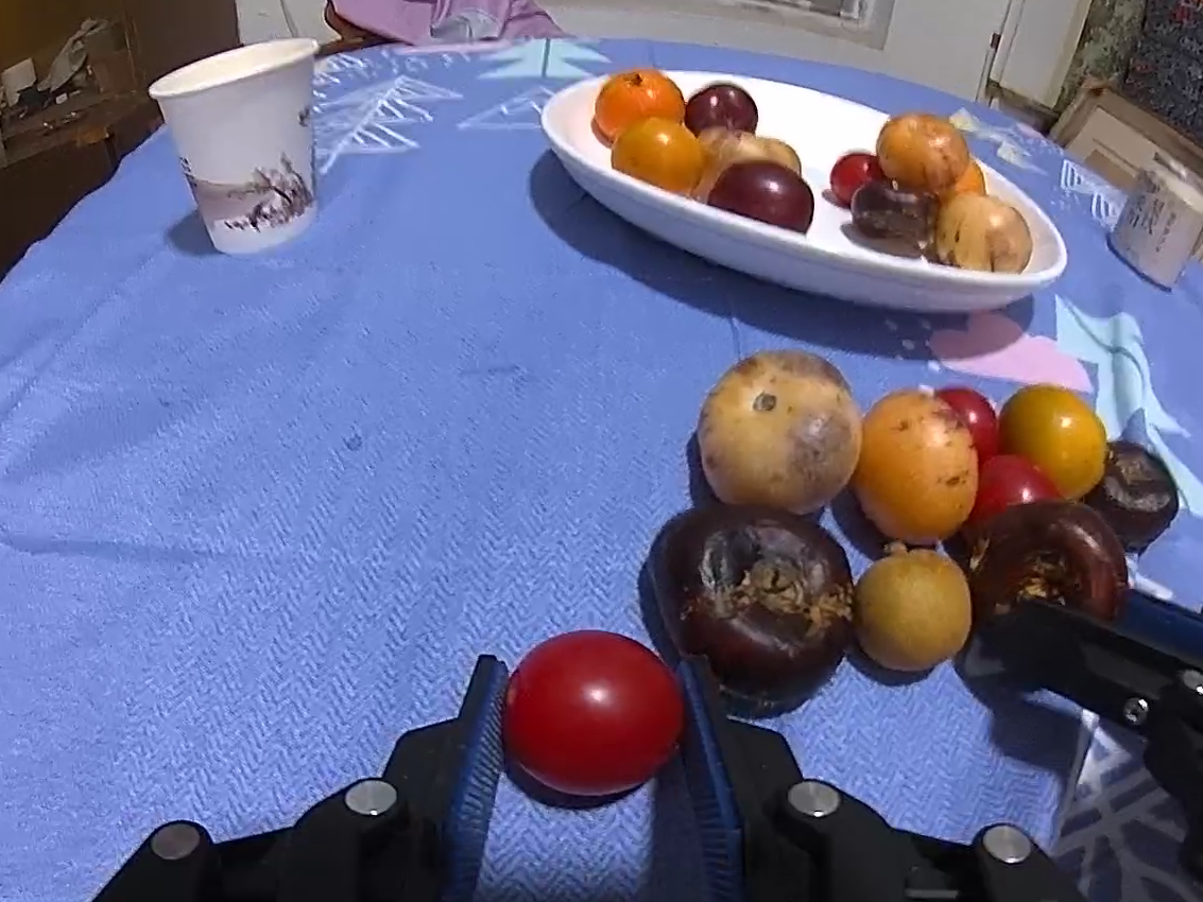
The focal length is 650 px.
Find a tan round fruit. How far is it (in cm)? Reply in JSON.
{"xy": [778, 446], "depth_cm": 14.3}
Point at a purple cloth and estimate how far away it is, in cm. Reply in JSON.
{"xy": [451, 2], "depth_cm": 80.3}
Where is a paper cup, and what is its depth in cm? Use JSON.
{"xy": [243, 143], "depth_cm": 20.0}
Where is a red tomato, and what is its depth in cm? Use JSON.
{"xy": [593, 710], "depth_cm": 10.2}
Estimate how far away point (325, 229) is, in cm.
25.0
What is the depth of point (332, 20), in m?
0.803
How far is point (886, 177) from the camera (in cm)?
25.2
